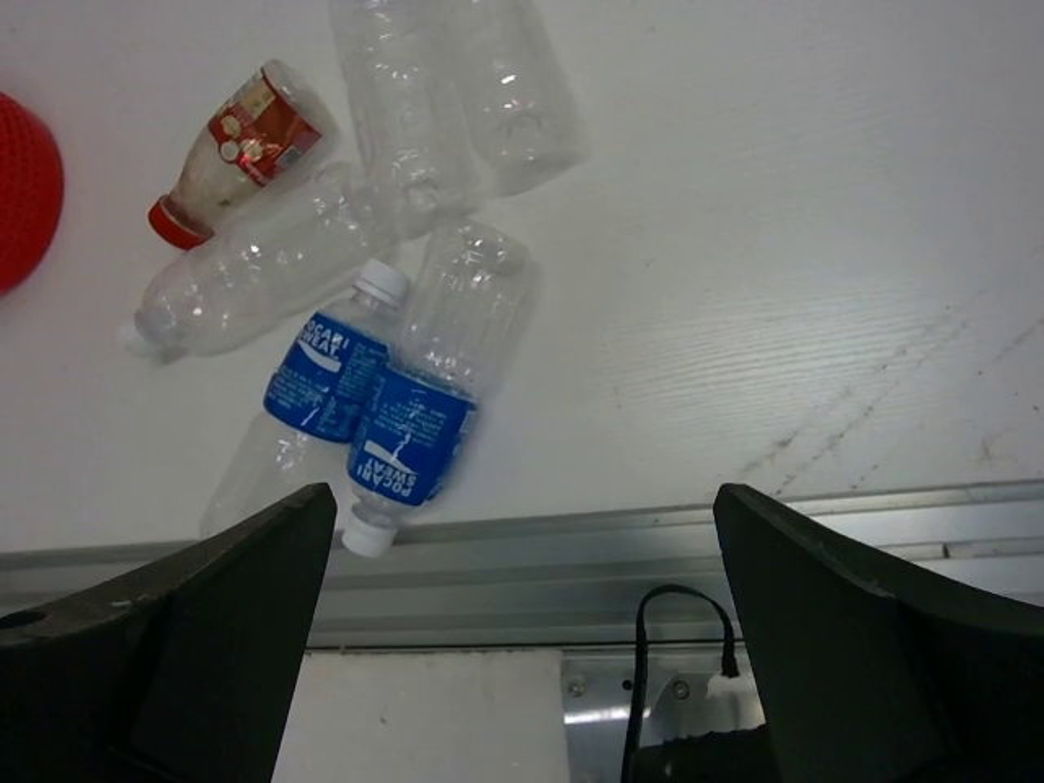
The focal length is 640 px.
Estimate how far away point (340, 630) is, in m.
0.44
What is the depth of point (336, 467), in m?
0.44
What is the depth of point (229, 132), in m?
0.42
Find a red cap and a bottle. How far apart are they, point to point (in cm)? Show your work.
Red cap: pixel (186, 237), depth ≈ 46.0 cm
Bottle: pixel (477, 276), depth ≈ 42.2 cm
Difference in the image plane ≈ 21.6 cm
Depth difference = 46.0 - 42.2 = 3.8 cm
Straight-line distance = √(difference in the image plane² + depth difference²) = √(21.6² + 3.8²) = 21.9 cm
